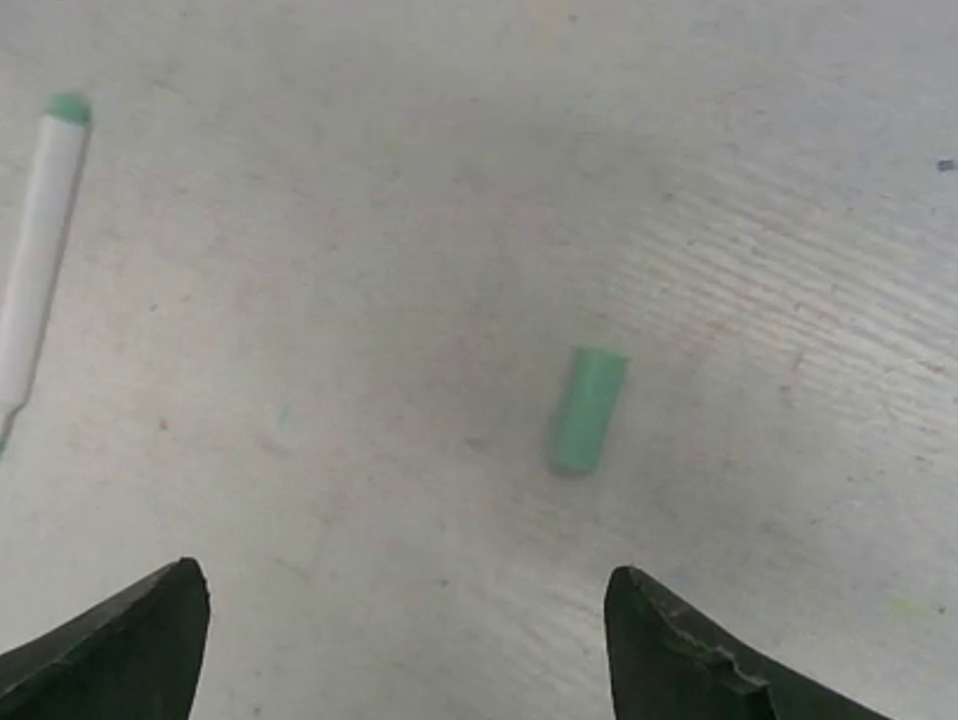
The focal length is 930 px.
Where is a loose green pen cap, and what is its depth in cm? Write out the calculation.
Pixel: (586, 409)
Edges: (566, 473), (604, 349)
Span in pixels = √((604 - 566)² + (473 - 349)²) = 130 px
True span ≈ 3.3 cm
Depth = focal length × true span / span in pixels = 930 × 3.3 / 130 = 23.6 cm
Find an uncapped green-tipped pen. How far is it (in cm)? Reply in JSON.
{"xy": [34, 279], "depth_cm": 28.0}
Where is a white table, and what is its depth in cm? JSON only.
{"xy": [864, 190], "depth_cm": 21.5}
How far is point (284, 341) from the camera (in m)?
0.262
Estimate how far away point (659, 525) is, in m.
0.237
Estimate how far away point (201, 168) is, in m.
0.264
